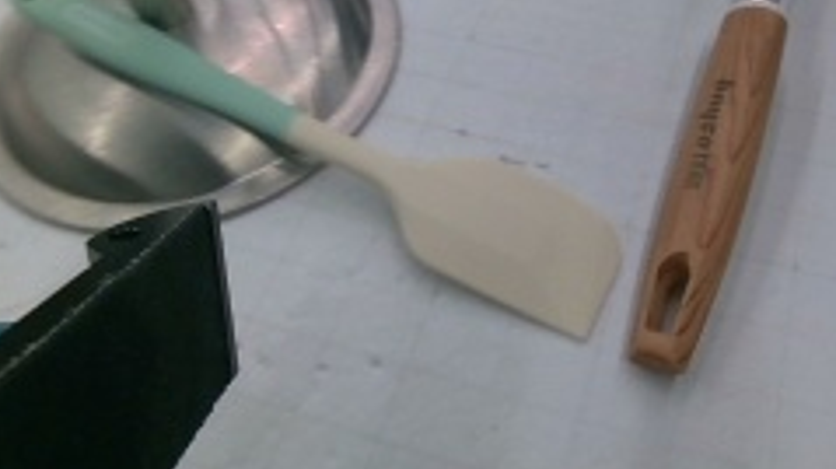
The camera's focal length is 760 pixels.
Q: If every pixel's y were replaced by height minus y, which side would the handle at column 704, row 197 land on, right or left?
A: right
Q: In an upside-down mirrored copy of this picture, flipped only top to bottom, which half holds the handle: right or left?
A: right
